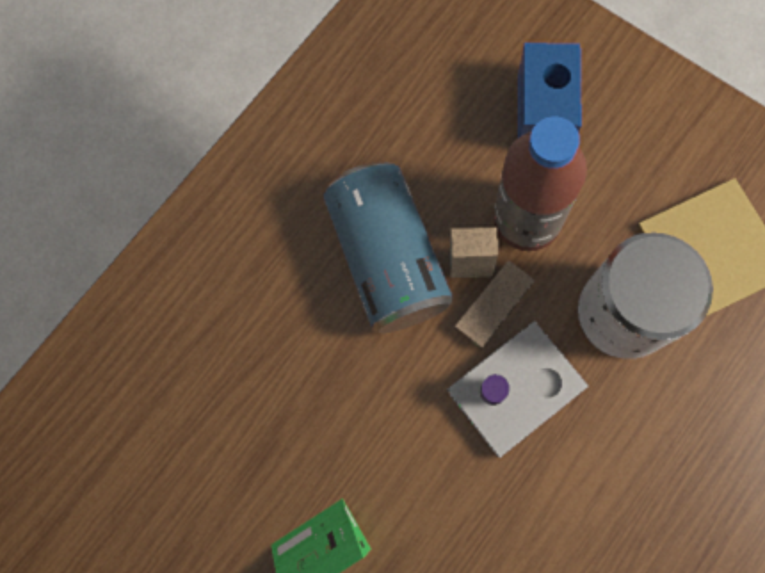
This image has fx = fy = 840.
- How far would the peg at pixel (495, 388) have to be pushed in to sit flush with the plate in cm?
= 3.4
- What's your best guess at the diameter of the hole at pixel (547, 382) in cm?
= 2.2
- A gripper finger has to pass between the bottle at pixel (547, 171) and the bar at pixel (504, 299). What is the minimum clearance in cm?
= 1.5
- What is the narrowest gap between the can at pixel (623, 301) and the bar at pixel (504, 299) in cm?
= 3.9
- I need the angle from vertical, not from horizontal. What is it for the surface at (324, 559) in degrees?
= 33
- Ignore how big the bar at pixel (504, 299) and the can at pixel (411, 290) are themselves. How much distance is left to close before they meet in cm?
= 1.4
